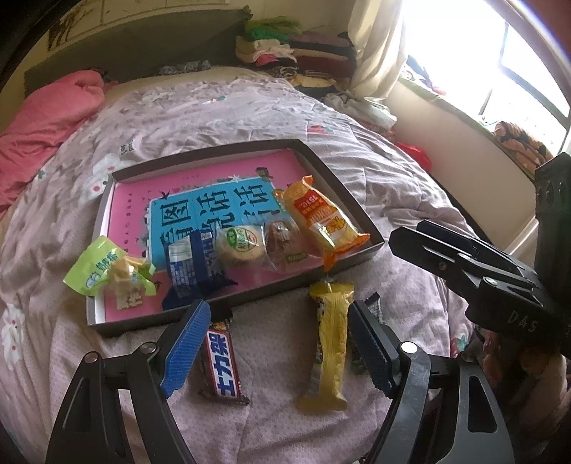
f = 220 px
[request] Under 14 inches from the camera, the point at (155, 297)?
[reply] yep
[request] Which one's nearer, the point at (235, 345) or the point at (441, 92)?
[reply] the point at (235, 345)
[request] I wonder if the point at (346, 91) is further away from the camera than the point at (436, 280).
[reply] yep
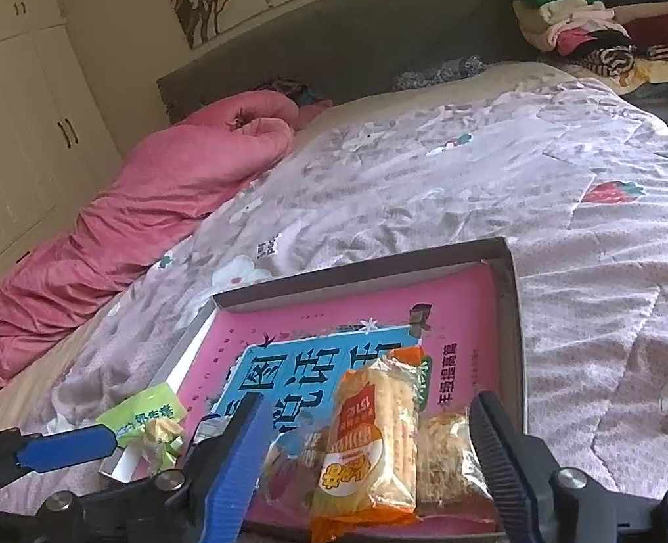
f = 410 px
[request] Under 47 inches from the camera, the point at (121, 338)?
[reply] yep
[request] Which one's nearer, the point at (635, 104) or the point at (162, 6)?
[reply] the point at (635, 104)
[request] I wonder if the point at (368, 346) is further away from the camera than the point at (597, 83).
[reply] nope
